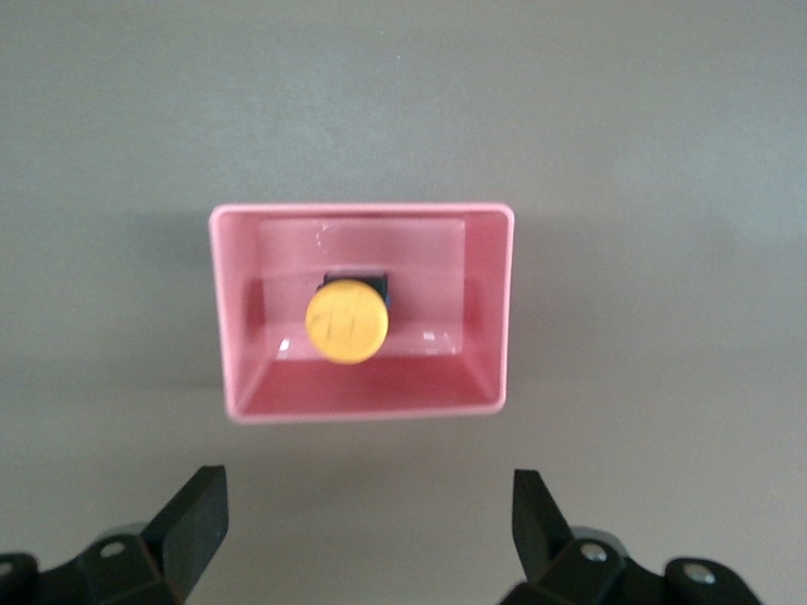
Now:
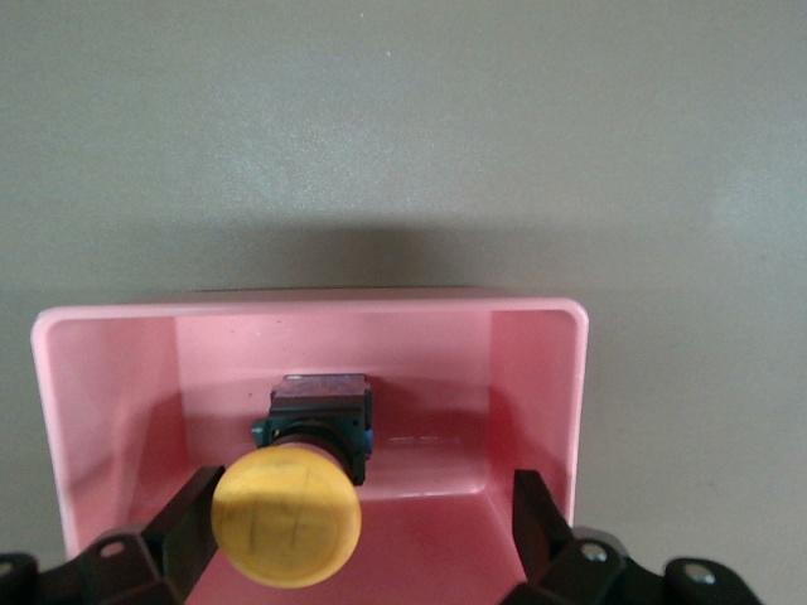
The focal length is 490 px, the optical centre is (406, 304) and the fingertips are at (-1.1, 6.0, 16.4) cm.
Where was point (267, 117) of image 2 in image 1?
[320, 99]
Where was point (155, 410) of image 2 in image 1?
[252, 286]
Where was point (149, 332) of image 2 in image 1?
[251, 233]
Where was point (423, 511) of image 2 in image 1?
[422, 361]
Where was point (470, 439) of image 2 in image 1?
[451, 317]
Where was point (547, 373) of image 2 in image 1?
[491, 256]
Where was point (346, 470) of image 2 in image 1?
[380, 296]
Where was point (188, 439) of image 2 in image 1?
[267, 312]
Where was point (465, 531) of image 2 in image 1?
[449, 370]
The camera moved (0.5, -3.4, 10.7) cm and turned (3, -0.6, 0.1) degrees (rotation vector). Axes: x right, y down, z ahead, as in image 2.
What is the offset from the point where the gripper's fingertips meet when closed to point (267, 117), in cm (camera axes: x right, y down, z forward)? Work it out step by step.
In image 1: (320, 99)
Lens distortion: small
With the camera's turn undone = (320, 99) rotated by (-3, 0.6, -0.1) degrees = (327, 129)
Parallax in x = 327 - 267 = 60 px
Pixels from centre = 327 - 406 = -79 px
Depth = (focal length * move right - pixels from centre * move ahead) / parallax = (490 * 0.5 - (-79) * 10.7) / 60 = (245 - (-845.3)) / 60 = 1090.3 / 60 = 18.2 cm
Right of the camera = (x - centre x) * depth / focal length = (267 - 406) * 18.2 / 490 = -5.2 cm
Down from the camera = (y - centre y) * depth / focal length = (117 - 304) * 18.2 / 490 = -6.9 cm
From the fingertips = (right, down, depth) - fingertips = (-5.2, -6.9, 18.2) - (-1.1, 6.0, 16.4) = (-4.1, -12.9, 1.8) cm
Between the fingers? no
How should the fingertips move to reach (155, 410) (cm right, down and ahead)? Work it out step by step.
In image 1: (252, 286)
Lens distortion: small
With the camera's turn undone = (252, 286) rotated by (-3, 0.6, -0.1) degrees = (258, 312)
Parallax in x = 258 - 155 = 103 px
Pixels from centre = 258 - 406 = -148 px
Depth = (focal length * move right - pixels from centre * move ahead) / parallax = (490 * 0.5 - (-148) * 10.7) / 103 = (245 - (-1583.6)) / 103 = 1828.6 / 103 = 17.8 cm
Right of the camera ~ -9.3 cm
Down from the camera ~ 3.9 cm
From the fingertips = (right, down, depth) - fingertips = (-9.3, 3.9, 17.8) - (-1.1, 6.0, 16.4) = (-8.2, -2.1, 1.4) cm
Between the fingers? no
